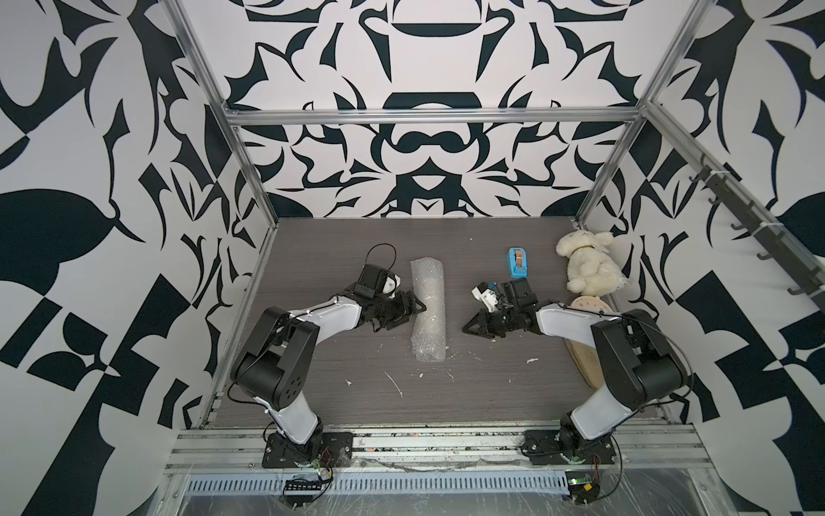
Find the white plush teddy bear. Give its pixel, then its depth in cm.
(593, 269), 95.6 cm
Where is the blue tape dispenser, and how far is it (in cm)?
(518, 266), 105.8 cm
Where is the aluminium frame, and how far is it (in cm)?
(618, 471), 71.6 cm
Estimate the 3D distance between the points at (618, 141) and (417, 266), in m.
0.74
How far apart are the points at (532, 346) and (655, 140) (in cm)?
65.3
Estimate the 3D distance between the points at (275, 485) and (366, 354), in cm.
34.2
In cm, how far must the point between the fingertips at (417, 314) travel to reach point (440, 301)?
7.8
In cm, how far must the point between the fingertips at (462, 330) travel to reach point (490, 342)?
9.5
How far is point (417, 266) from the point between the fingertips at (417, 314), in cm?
15.9
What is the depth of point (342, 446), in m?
0.75
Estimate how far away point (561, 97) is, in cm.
92.9
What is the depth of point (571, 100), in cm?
93.8
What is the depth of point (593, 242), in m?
1.06
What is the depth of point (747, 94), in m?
0.71
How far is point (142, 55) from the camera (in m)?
0.68
